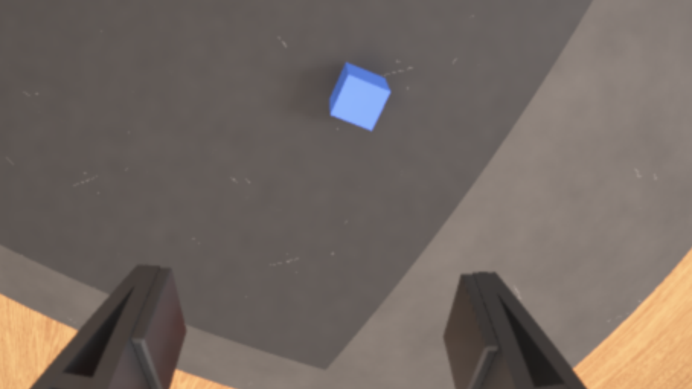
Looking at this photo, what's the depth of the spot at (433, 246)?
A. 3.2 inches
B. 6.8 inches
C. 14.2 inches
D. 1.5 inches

C.

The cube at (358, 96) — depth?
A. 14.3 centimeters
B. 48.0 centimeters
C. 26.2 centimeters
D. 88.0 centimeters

C.

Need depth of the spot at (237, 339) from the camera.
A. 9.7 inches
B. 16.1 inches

B.

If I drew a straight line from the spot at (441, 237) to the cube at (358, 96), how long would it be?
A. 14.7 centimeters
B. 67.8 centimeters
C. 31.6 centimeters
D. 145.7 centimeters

A.

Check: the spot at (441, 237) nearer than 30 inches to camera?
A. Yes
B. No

A.

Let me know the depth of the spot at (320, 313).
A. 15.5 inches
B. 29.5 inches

A.

